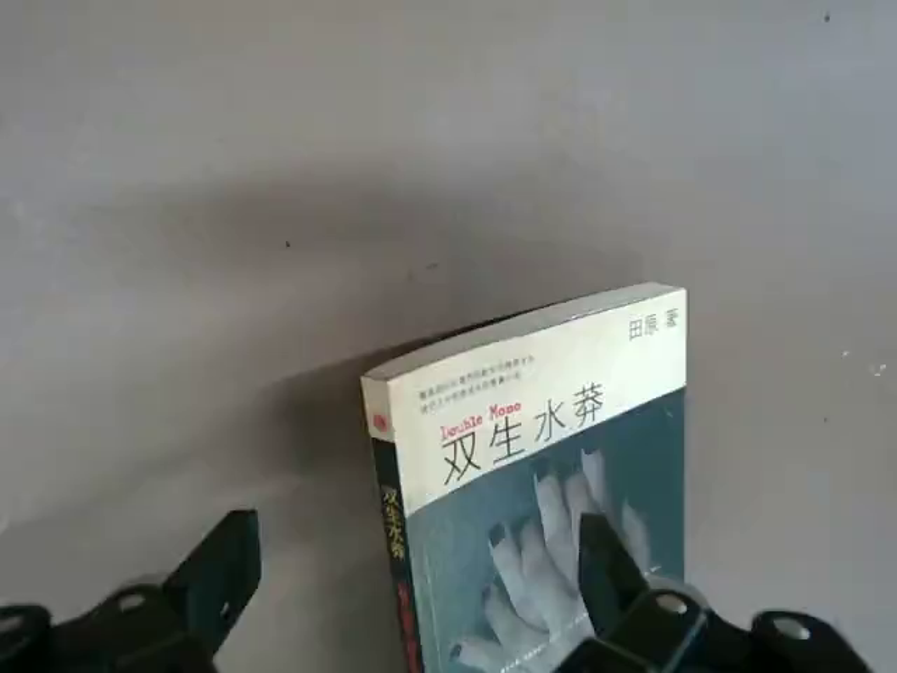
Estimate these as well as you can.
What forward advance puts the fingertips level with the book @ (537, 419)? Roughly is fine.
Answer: 7 cm
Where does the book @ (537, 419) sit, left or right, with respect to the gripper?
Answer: right
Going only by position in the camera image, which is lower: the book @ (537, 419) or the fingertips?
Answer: the fingertips
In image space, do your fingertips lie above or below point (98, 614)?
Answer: above
